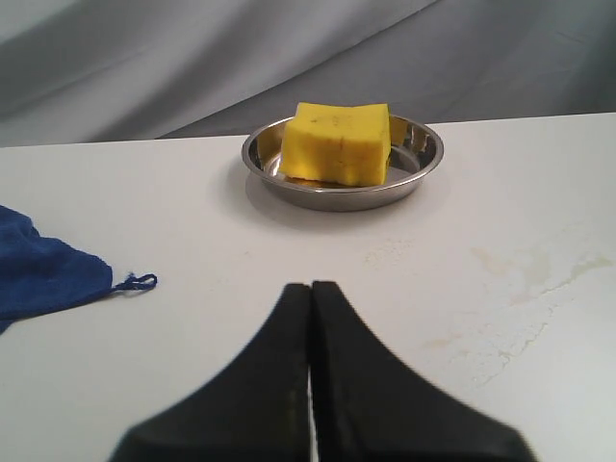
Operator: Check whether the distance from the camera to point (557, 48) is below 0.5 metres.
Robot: no
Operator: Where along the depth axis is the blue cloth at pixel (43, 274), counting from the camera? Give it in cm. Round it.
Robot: ~42 centimetres
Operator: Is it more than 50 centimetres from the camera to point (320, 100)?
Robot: yes
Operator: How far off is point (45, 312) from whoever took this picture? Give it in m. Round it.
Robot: ~0.39 metres
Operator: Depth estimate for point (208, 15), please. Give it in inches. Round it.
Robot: ~40 inches
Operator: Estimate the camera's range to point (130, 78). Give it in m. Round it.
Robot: ~1.08 metres
